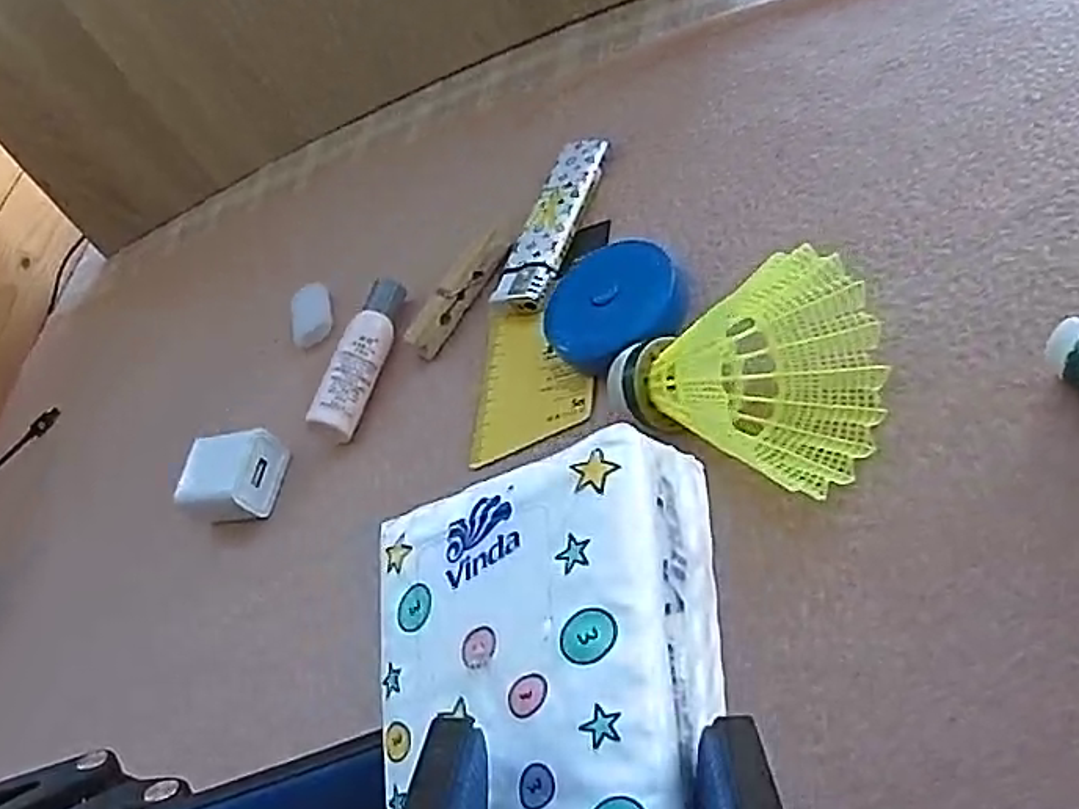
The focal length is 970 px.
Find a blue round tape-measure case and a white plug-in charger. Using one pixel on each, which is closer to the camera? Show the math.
Blue round tape-measure case: pixel (621, 297), depth ≈ 31.4 cm
White plug-in charger: pixel (229, 474), depth ≈ 38.5 cm
Comparison: 31.4 < 38.5
Closer: blue round tape-measure case
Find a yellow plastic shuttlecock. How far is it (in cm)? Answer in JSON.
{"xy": [778, 375], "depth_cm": 23.8}
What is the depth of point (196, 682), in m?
0.373
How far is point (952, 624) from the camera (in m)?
0.218
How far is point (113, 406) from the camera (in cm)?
55.4
